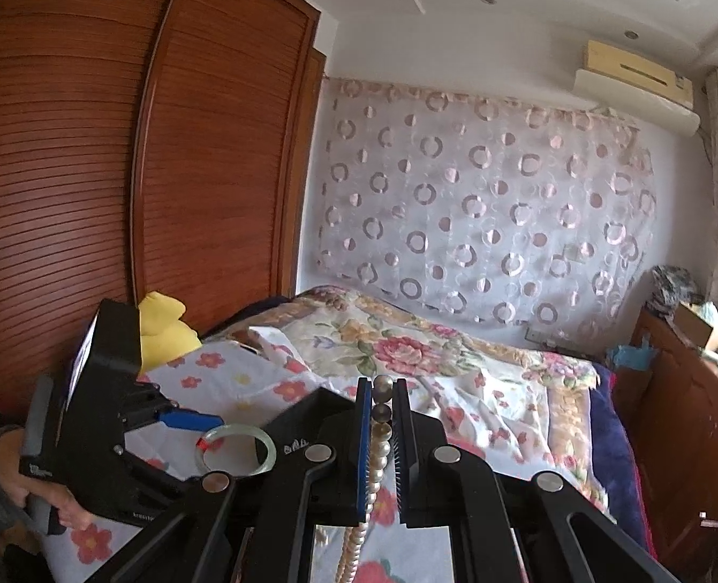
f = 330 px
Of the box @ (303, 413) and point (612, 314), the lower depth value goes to the box @ (303, 413).
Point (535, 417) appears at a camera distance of 33.5 in.
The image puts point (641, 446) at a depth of 42.0 in.
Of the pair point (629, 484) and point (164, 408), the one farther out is point (629, 484).
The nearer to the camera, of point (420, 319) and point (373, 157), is point (420, 319).
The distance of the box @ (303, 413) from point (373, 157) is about 81.3 in.
